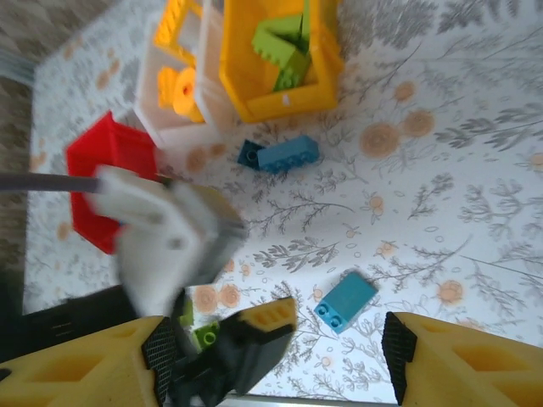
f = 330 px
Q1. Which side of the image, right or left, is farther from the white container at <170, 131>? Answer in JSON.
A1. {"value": "right"}

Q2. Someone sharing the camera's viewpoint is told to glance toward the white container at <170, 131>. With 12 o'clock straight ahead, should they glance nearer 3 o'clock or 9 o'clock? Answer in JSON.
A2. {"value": "9 o'clock"}

